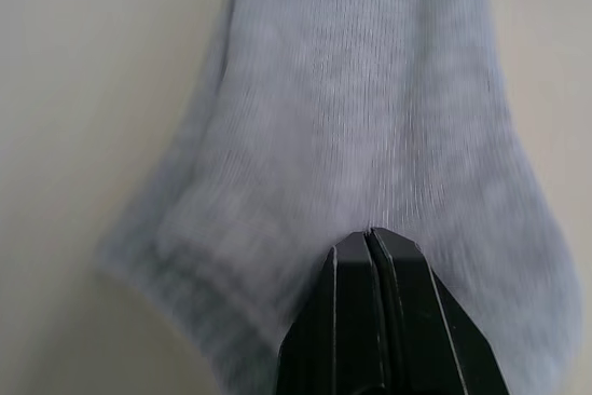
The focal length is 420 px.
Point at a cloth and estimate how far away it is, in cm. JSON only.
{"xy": [348, 110], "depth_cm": 10.6}
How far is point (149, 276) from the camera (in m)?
0.08
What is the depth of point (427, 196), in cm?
9.9
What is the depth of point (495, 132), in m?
0.10
